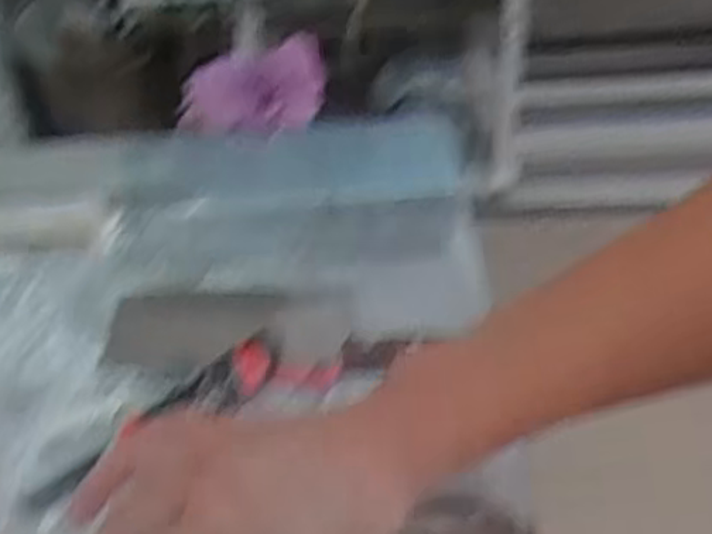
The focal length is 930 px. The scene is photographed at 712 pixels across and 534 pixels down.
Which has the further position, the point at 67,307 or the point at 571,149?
the point at 571,149

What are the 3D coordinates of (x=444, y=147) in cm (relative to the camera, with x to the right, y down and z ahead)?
(8.8, -11.9, 92.8)

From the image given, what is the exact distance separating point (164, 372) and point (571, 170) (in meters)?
1.51

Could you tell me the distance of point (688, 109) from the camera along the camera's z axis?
6.593 ft

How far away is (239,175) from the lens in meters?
0.91

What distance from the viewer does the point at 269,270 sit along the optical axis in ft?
2.99

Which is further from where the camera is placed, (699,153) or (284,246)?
(699,153)

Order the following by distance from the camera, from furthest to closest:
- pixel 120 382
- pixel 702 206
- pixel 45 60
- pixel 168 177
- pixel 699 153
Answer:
1. pixel 699 153
2. pixel 45 60
3. pixel 168 177
4. pixel 120 382
5. pixel 702 206

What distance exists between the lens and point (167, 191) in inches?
35.61

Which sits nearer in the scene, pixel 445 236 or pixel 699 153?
pixel 445 236

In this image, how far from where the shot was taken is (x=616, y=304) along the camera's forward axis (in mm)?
402

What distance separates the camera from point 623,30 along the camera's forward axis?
87.73 inches

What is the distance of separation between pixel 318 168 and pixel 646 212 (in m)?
1.56

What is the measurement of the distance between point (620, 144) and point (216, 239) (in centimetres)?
137.1

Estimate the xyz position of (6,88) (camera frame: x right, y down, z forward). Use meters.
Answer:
(-0.753, -0.385, 1.994)

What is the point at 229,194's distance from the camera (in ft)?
3.01

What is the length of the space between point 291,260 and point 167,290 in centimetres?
12.5

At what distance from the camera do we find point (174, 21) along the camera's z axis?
1.79m

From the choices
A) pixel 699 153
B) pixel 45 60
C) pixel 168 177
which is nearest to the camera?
pixel 168 177

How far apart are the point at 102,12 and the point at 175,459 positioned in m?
1.58

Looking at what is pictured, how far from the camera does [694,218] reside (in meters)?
0.39

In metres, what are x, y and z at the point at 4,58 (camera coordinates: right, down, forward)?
(-0.743, -0.441, 1.960)

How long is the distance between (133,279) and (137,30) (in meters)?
1.13
